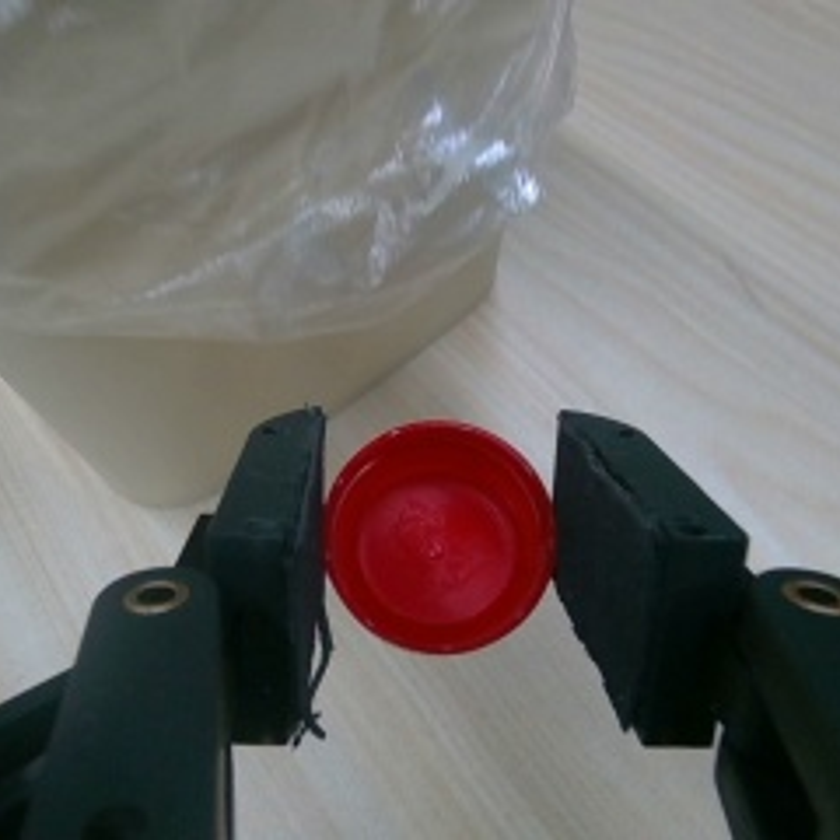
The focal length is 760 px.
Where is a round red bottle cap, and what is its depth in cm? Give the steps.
Pixel: (439, 533)
Opposite edges: (439, 421), (439, 652)
Size in the image = 652 - 421 = 231 px
True size ≈ 2.8 cm
Distance from the camera = focal length · true size / size in the image = 760 · 2.8 / 231 = 9.2 cm
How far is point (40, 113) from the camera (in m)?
0.10
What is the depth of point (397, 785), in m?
0.17
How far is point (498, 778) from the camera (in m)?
0.17
